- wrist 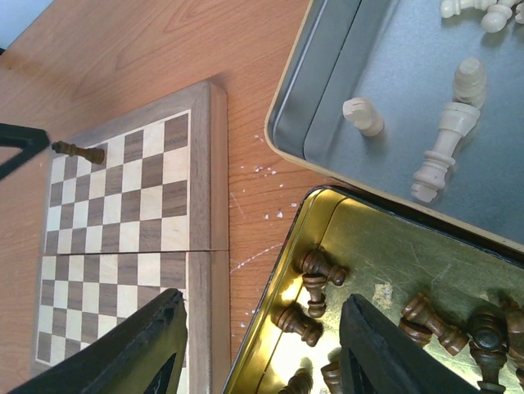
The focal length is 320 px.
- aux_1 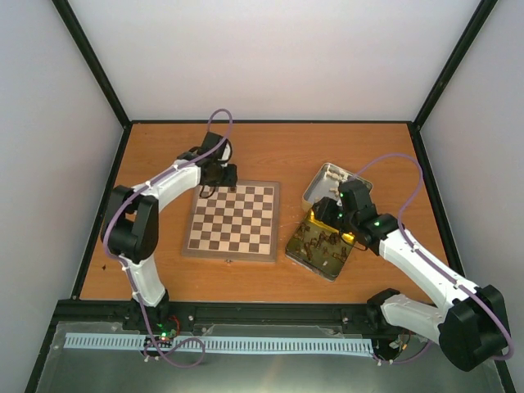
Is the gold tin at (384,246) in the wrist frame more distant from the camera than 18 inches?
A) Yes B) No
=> B
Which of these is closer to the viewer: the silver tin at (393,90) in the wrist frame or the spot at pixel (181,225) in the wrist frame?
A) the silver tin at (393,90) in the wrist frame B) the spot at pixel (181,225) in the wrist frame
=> A
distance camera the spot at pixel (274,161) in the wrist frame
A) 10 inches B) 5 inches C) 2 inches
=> A
